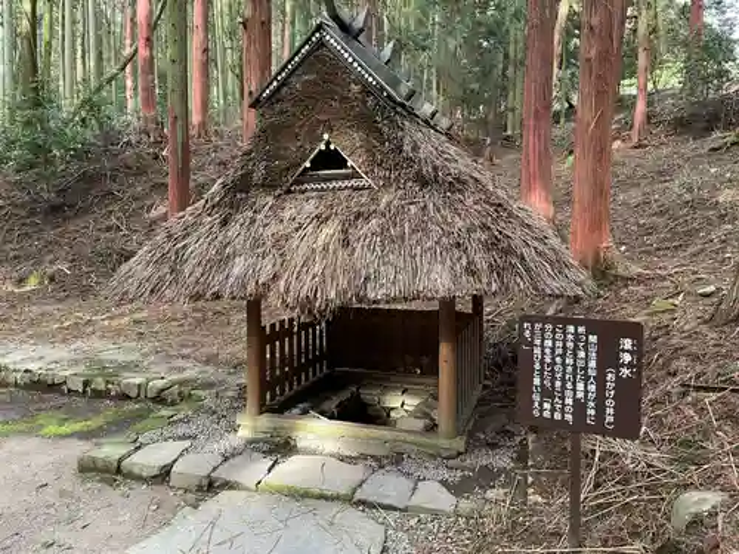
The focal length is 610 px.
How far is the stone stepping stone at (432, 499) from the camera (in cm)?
421.9
